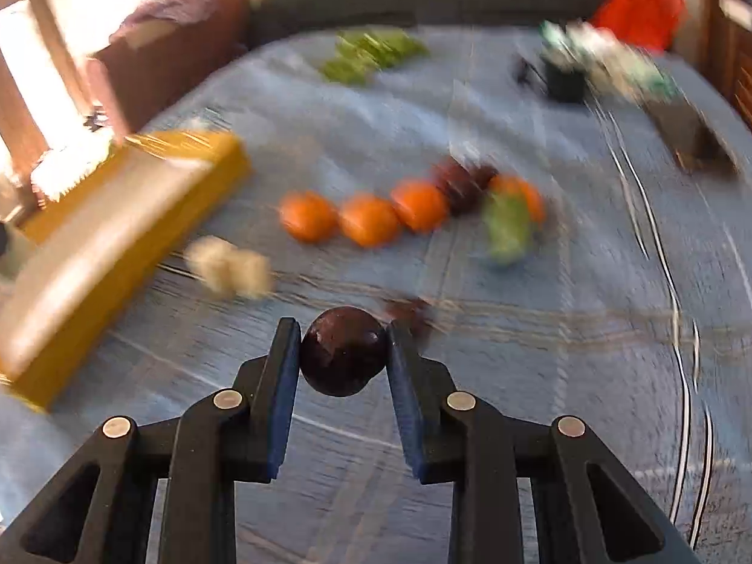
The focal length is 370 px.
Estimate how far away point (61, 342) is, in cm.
20.4
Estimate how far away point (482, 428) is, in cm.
6.4
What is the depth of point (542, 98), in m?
0.36
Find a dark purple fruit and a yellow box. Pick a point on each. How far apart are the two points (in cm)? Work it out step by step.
Dark purple fruit: pixel (346, 346), depth ≈ 10.5 cm
Yellow box: pixel (101, 242), depth ≈ 34.3 cm
Offset in the image plane ≈ 26.0 cm
Depth offset = 34.3 - 10.5 = 23.8 cm
Straight-line distance = √(offset in the image plane² + depth offset²) = √(26.0² + 23.8²) = 35.2 cm
